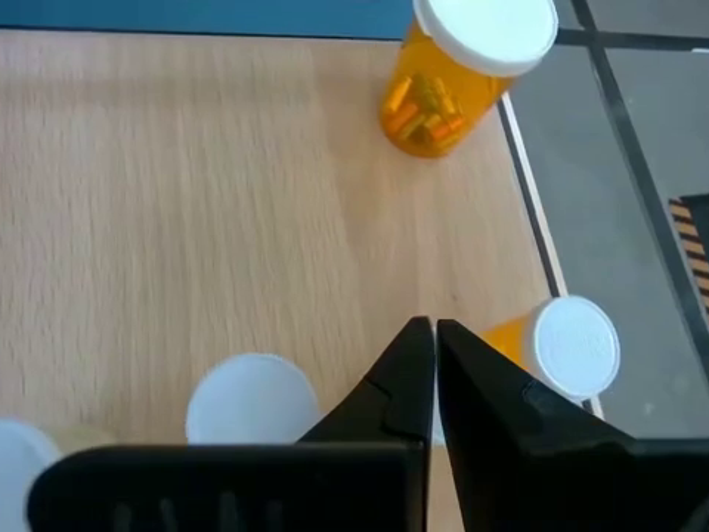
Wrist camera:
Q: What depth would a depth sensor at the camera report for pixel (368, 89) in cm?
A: roughly 20.4 cm
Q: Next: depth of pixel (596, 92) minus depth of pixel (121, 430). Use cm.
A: roughly 146.6 cm
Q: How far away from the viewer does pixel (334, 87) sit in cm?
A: roughly 20.1 cm
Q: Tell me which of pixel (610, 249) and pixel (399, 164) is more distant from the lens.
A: pixel (610, 249)
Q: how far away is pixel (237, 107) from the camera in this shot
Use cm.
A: roughly 18.9 cm
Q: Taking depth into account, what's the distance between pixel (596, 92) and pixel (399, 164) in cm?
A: roughly 174.0 cm
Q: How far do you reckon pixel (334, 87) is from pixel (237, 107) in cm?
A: roughly 4.1 cm
